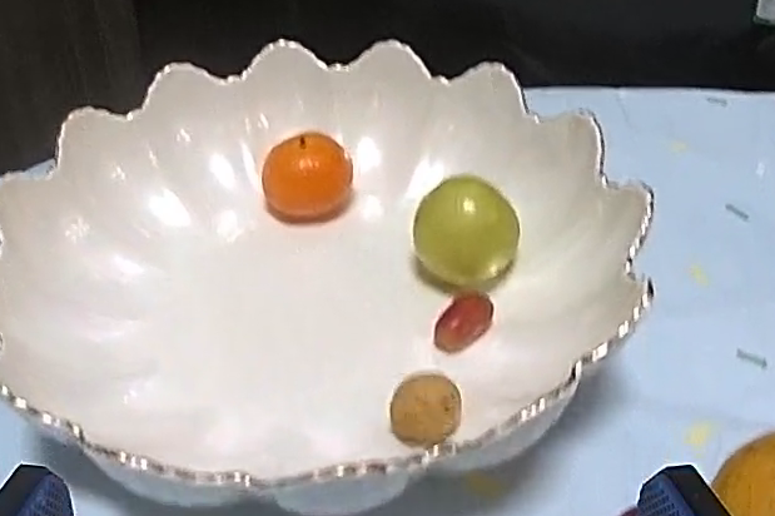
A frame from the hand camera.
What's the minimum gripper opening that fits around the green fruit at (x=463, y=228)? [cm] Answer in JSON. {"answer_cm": 4.8}
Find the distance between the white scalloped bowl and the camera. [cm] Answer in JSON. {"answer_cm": 32.9}
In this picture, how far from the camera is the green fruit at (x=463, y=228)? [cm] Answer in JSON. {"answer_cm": 33.1}
